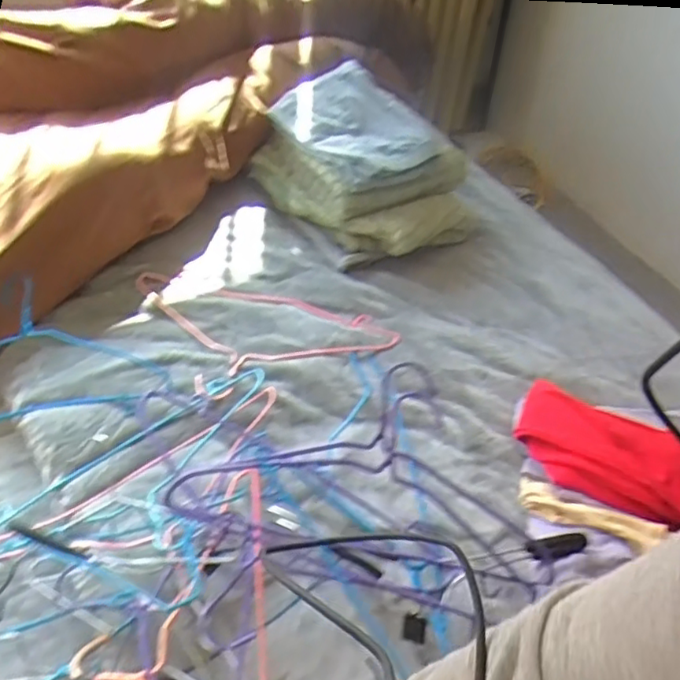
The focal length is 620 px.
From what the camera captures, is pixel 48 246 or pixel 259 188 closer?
pixel 48 246

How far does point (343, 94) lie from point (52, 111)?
1.769 ft

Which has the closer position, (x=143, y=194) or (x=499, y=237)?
(x=143, y=194)

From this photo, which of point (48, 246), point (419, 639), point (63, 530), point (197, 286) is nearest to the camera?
point (419, 639)

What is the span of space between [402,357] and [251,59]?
631 millimetres

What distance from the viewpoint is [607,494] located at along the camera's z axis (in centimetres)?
76.1

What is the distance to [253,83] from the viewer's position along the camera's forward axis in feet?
3.757

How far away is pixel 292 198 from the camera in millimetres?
1115

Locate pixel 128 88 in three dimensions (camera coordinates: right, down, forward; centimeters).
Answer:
(-39.0, -46.4, 114.0)

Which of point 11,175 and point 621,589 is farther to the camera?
point 11,175

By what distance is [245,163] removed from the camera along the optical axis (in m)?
1.179

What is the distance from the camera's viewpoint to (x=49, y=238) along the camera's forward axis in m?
0.933

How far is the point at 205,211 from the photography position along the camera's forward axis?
1141 millimetres

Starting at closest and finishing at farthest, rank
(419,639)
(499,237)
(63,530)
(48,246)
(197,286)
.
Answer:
(419,639)
(63,530)
(48,246)
(197,286)
(499,237)

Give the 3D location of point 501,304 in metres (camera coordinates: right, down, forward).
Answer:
(0.277, -0.060, 1.058)

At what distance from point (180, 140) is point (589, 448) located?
0.796m

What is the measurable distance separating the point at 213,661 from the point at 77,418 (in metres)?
0.361

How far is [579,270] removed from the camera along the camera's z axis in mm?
1121

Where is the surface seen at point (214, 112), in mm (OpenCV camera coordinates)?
(-222, -404, 1095)

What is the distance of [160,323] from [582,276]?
0.741 m

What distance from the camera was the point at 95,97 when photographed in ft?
3.754

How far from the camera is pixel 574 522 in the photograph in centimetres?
75.9

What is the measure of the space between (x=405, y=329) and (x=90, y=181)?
0.539 m
